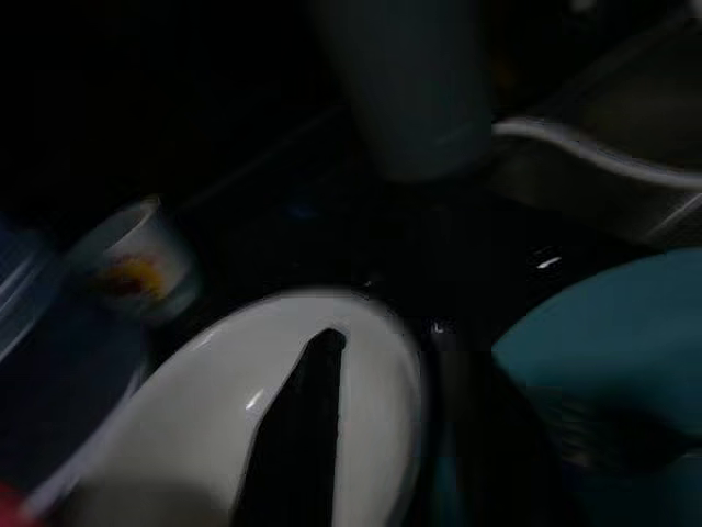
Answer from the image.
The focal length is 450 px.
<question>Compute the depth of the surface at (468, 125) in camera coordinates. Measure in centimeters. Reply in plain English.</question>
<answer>The surface at (468, 125) is at a depth of 34.0 centimeters.</answer>
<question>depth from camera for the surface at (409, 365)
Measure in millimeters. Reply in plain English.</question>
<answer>From where the picture was taken, the surface at (409, 365) is about 171 millimeters away.</answer>
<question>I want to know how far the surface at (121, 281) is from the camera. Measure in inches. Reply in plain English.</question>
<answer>Along the camera's viewing axis, the surface at (121, 281) is 13.1 inches out.</answer>
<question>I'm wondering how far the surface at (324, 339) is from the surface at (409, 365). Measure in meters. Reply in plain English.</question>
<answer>The actual distance between the surface at (409, 365) and the surface at (324, 339) is close to 0.082 meters.</answer>
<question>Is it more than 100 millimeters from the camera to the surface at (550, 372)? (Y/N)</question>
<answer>Y</answer>
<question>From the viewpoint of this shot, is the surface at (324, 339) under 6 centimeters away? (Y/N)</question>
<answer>N</answer>
